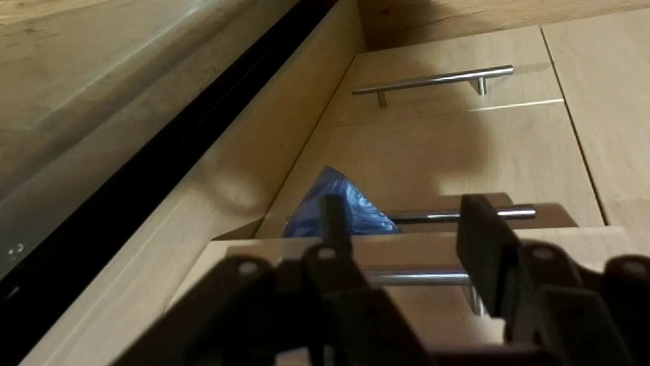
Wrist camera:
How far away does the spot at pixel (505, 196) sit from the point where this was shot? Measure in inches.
~18.9 in.
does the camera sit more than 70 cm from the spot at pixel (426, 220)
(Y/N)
N.
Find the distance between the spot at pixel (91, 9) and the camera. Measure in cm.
~103.9 cm.
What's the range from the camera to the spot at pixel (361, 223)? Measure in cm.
~40.3 cm.
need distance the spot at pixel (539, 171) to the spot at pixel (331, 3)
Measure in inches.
~24.6 in.
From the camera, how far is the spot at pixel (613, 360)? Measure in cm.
~8.6 cm.
